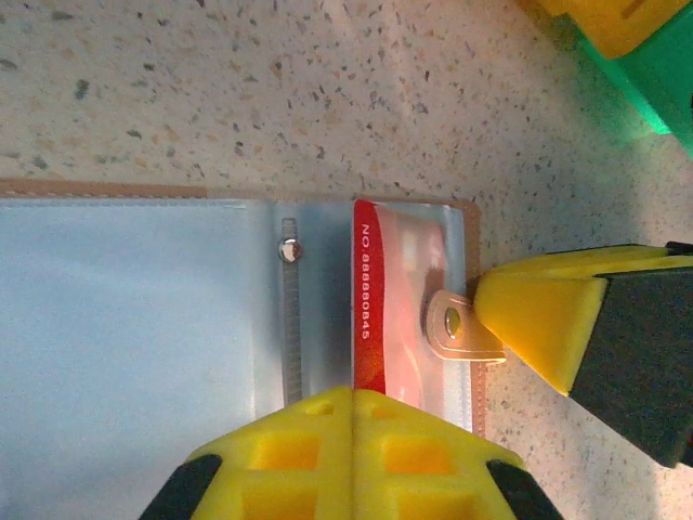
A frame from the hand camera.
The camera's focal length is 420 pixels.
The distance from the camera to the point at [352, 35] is 0.126 metres.
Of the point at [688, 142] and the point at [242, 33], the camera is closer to the point at [242, 33].
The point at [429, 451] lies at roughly 0.070 metres from the camera.
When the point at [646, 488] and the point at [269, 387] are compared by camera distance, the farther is the point at [646, 488].
